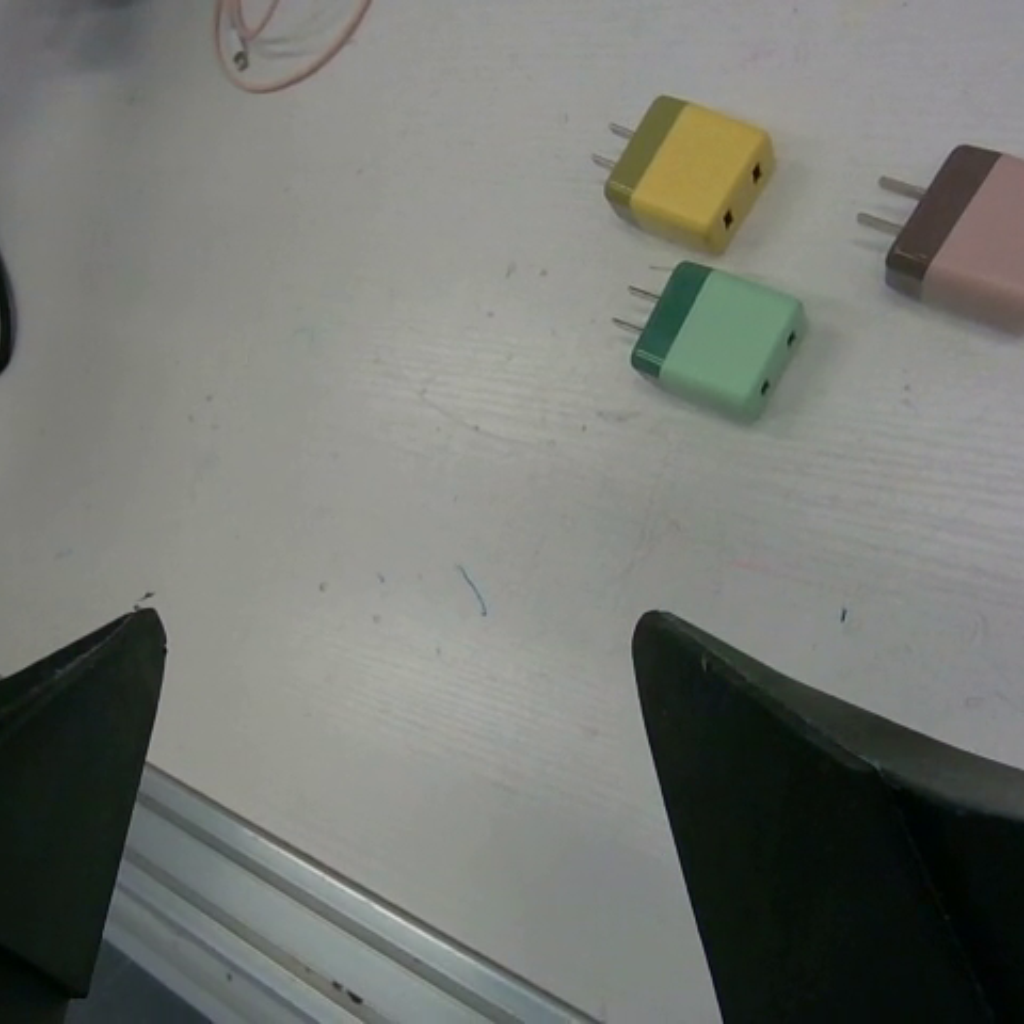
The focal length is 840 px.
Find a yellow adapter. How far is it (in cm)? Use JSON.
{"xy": [694, 169], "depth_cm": 28.8}
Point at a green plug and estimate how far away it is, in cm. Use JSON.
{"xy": [722, 331], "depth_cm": 27.8}
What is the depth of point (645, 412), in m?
0.315
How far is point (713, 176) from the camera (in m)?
0.285
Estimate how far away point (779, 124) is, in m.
0.300
